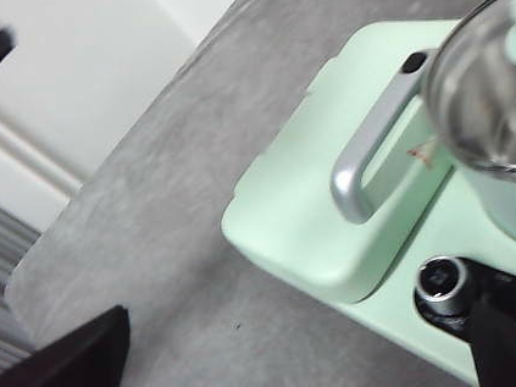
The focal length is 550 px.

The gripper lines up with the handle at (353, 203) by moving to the right.
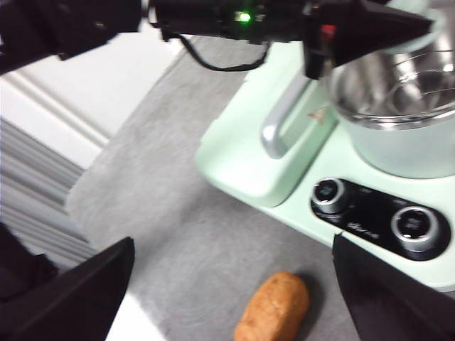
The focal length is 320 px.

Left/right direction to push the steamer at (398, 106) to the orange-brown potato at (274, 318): left.
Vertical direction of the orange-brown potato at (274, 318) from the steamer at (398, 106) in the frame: down
